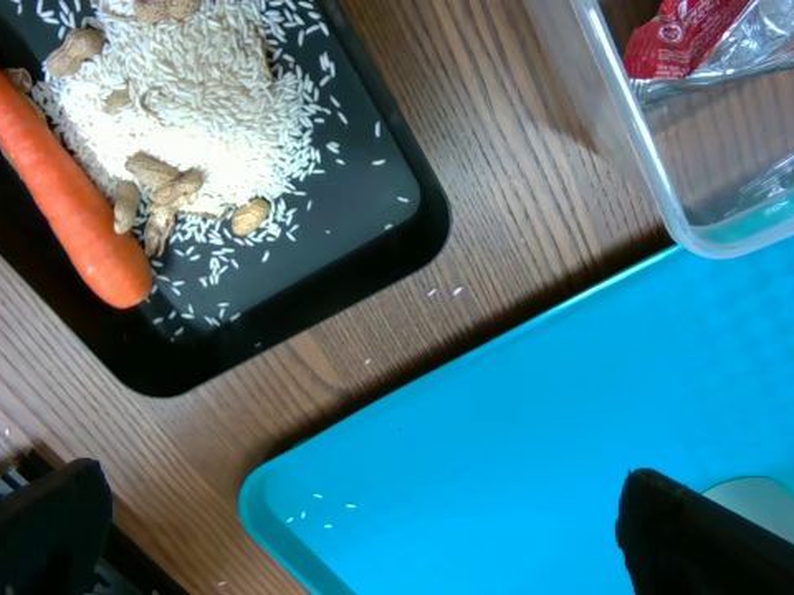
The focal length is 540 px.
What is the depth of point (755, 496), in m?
0.335
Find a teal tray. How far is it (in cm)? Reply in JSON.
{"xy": [703, 372], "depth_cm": 31.1}
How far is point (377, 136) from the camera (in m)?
0.255
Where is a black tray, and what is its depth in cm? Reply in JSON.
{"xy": [369, 237], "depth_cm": 27.9}
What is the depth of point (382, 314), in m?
0.301
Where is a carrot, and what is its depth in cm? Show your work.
Location: (108, 258)
Endpoints: (24, 181), (65, 151)
Size in pixels = sqrt((65 - 24)^2 + (181 - 151)^2) = 51 px
Physical size ≈ 2.3 cm
Distance from the camera = focal length * physical size / size in pixels = 540 * 2.3 / 51 = 24.4 cm
